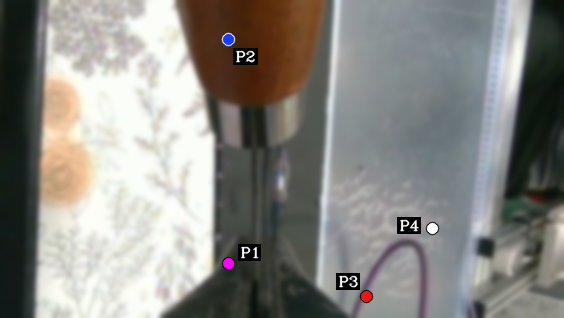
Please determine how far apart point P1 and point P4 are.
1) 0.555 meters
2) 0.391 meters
1
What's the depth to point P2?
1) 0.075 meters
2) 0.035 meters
1
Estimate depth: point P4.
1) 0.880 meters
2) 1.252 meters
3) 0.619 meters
3
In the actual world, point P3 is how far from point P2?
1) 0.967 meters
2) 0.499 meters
2
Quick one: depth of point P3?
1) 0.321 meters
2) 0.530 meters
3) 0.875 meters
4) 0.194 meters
2
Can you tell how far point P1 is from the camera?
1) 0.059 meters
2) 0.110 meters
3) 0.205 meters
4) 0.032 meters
2
